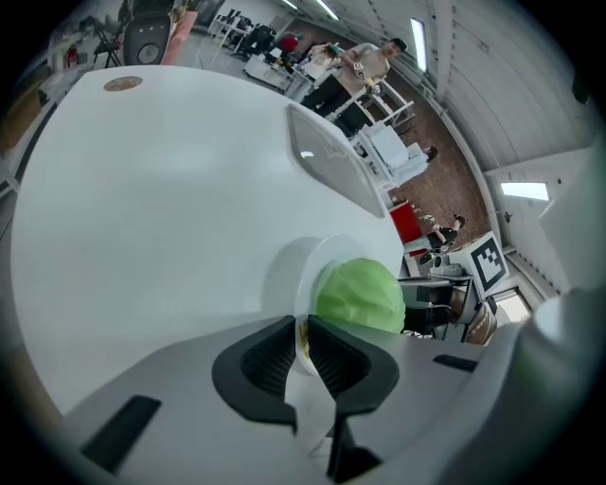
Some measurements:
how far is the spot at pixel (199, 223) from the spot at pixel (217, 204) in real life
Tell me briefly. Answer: 2.5 centimetres or so.
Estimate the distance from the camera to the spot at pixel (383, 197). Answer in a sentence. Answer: The camera is 340.5 centimetres from the spot at pixel (383, 197).
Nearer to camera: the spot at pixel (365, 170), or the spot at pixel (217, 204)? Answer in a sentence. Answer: The closer one is the spot at pixel (217, 204).
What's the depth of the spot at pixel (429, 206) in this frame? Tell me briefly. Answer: 277.0 centimetres or so.
